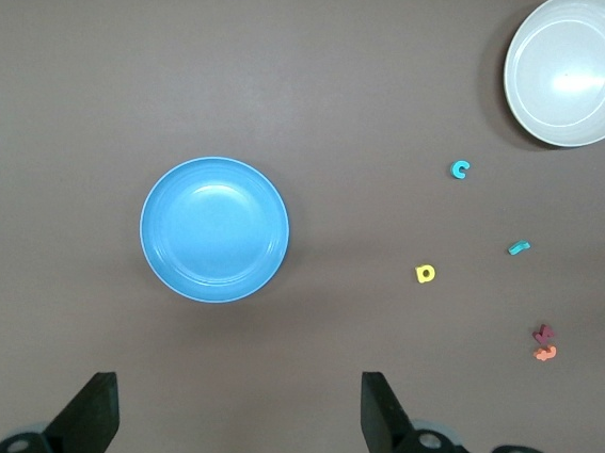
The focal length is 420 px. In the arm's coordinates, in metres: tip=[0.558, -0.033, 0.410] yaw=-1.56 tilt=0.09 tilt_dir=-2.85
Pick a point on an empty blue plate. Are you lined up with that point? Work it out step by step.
Empty blue plate: at (215, 230)
Going straight down, the gripper lands at: (252, 219)
Offset right in the picture ≈ -0.052 m
Offset up in the picture ≈ -0.014 m
Picture right, in the arm's axes = (cos(yaw), sin(yaw)) = (cos(-1.56), sin(-1.56)) = (0.011, -1.000)
Picture up, in the arm's axes = (-sin(yaw), cos(yaw)) = (1.000, 0.011)
Move = offset right × picture right + offset up × picture up = -0.052 × (0.011, -1.000) + (-0.014) × (1.000, 0.011) = (-0.015, 0.052) m
New position = tip + move = (0.558, -0.033) + (-0.015, 0.052) = (0.543, 0.019) m
Distance to move = √((-0.015)² + 0.052²) = 0.054 m
Lined up (within 0.02 m)? 0.054 ≥ 0.02, so no
